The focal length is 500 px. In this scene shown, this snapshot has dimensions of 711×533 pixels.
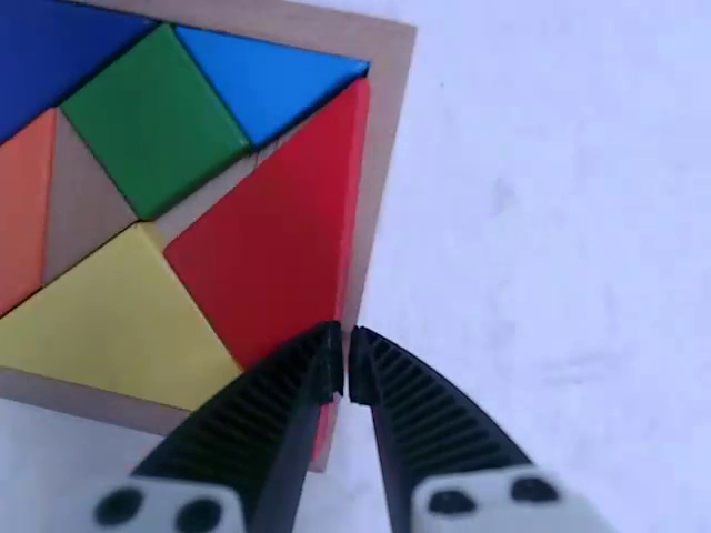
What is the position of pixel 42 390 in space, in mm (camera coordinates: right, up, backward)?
(-95, -36, -147)

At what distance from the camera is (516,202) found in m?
0.129

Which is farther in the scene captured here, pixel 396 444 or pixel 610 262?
pixel 610 262

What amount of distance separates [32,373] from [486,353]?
0.427 ft

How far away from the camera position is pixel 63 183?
0.443 ft

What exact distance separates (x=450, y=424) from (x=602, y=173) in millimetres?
76

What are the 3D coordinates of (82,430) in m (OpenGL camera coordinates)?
(-0.086, -0.049, -0.152)

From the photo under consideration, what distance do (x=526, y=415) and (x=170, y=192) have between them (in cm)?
11.4

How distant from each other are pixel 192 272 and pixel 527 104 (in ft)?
0.317

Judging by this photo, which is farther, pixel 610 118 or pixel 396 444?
pixel 610 118

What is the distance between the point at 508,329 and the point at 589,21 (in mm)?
78

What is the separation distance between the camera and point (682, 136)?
123 millimetres

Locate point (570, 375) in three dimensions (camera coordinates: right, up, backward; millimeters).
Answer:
(55, -30, -137)

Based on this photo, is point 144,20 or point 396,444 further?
point 144,20

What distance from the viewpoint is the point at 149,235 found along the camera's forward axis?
0.135 m

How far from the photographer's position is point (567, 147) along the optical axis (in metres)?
0.125

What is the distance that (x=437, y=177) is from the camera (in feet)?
0.424

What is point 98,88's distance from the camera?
0.128 m

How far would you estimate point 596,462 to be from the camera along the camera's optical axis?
141mm

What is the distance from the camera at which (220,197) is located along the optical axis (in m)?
0.134
